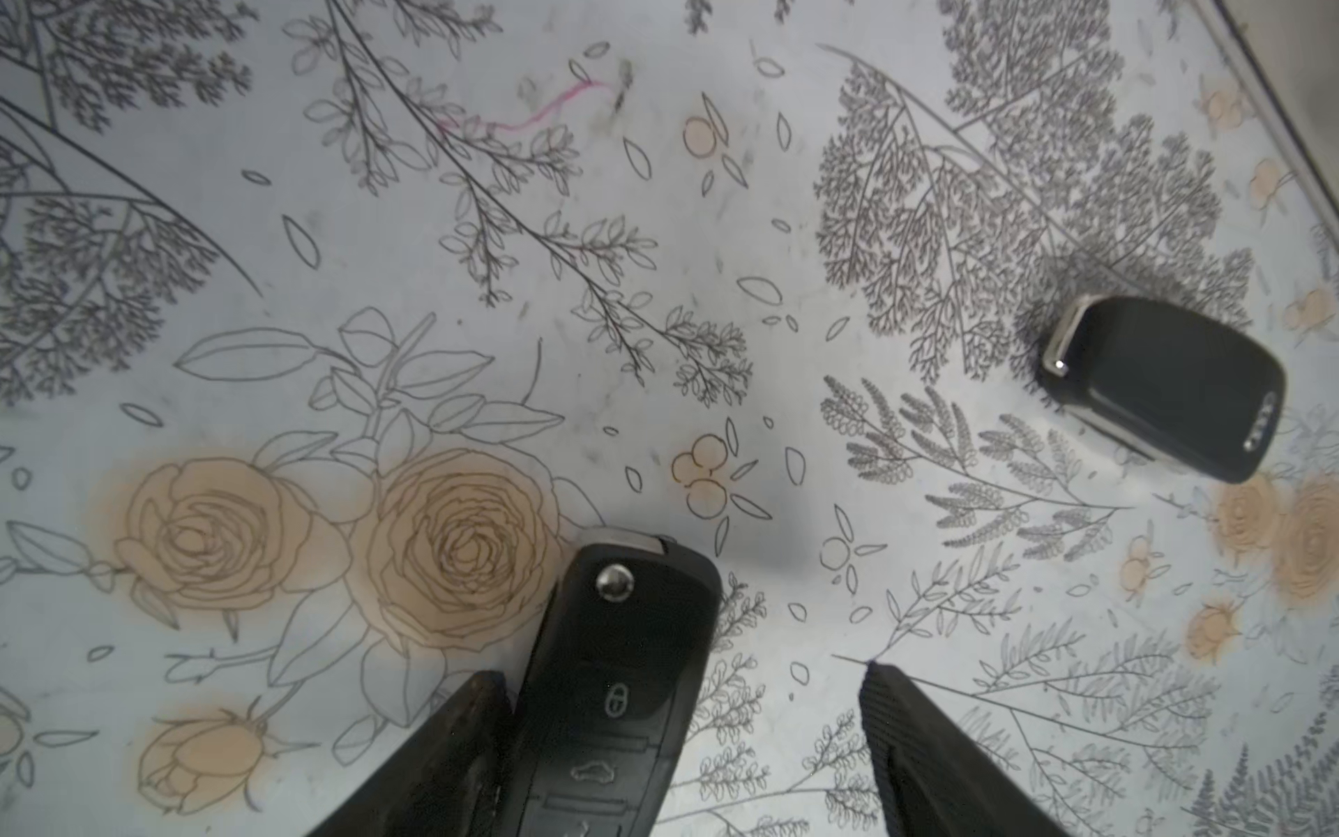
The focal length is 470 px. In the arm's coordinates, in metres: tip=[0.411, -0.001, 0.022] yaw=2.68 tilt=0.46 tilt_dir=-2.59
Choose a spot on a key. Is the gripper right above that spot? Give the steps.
Key: at (623, 673)
Spot straight below the gripper: (677, 687)
Gap right in the picture ≈ -0.012 m
Gap up in the picture ≈ 0.009 m
Picture right, in the arm's axes = (cos(yaw), sin(yaw)) = (cos(2.68), sin(2.68)) = (-0.895, 0.445)
Picture up, in the arm's axes = (-sin(yaw), cos(yaw)) = (-0.445, -0.895)
Move = gap right · picture right + gap up · picture up = -0.012 · (-0.895, 0.445) + 0.009 · (-0.445, -0.895) = (0.007, -0.013) m
Goal = tip + move = (0.411, -0.001) + (0.007, -0.013) = (0.418, -0.014) m
Length of the move = √(0.007² + (-0.013)²) = 0.015 m
Lined up (within 0.02 m)? 0.015 < 0.02, so yes
